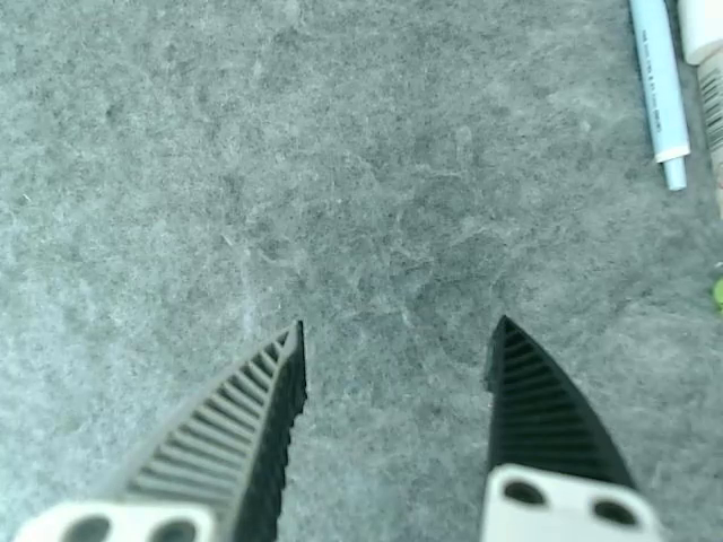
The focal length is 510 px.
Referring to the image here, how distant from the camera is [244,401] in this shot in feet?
0.332

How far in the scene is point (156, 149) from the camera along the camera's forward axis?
0.181 m

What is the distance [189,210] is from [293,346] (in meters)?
0.081

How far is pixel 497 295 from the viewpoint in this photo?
17.2cm

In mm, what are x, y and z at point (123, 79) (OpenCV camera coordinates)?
(-85, -70, 185)

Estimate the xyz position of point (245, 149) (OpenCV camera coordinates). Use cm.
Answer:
(-4.0, -4.4, 18.0)

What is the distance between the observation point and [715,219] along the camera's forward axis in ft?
0.572

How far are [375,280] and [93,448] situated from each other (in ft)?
0.351

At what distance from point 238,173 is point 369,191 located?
0.046m

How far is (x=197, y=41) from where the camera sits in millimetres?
187

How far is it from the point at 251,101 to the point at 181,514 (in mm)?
148

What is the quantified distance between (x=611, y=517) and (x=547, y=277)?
11.0 centimetres

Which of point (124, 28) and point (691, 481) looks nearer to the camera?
point (691, 481)

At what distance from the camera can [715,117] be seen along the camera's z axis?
0.584ft

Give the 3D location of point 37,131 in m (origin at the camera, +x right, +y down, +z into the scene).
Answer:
(-0.115, -0.051, 0.183)

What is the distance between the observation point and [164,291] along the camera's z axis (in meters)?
0.173

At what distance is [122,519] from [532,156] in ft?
0.529

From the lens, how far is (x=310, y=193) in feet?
0.581

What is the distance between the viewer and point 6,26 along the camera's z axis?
0.190 metres
